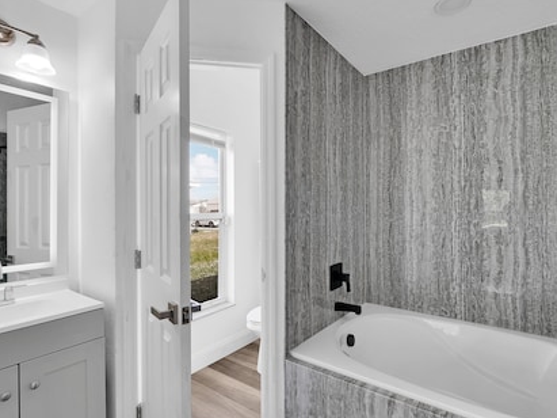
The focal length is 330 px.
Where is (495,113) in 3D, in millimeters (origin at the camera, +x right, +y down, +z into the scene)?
(1375, -606, 1959)

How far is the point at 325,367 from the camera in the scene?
64.2 inches

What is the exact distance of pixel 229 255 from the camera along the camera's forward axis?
10.2ft

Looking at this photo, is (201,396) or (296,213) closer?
(296,213)

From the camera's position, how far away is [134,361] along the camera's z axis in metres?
1.67

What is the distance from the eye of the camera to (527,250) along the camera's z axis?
1.88 meters

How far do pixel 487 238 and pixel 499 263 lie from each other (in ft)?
0.56

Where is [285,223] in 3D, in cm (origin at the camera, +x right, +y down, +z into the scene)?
(5, 7, 176)

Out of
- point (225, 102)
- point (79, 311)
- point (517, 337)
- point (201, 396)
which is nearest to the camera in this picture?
point (79, 311)

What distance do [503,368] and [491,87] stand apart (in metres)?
1.70

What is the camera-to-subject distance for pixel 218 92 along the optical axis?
9.52ft

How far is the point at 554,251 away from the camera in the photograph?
1798 mm

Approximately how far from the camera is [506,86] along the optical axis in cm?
192

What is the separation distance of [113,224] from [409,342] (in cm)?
191

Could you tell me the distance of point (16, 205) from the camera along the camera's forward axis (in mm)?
1748

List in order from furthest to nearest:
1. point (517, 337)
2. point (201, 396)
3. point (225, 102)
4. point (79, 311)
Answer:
point (225, 102) → point (201, 396) → point (517, 337) → point (79, 311)

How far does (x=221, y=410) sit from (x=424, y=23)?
2654mm

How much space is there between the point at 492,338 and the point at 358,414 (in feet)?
3.39

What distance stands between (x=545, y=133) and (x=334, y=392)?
186 cm

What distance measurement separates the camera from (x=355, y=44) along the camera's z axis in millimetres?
2079

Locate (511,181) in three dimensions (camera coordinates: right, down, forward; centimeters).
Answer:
(144, -17, 192)

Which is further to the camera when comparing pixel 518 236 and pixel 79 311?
pixel 518 236

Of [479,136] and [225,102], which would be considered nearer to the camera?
[479,136]
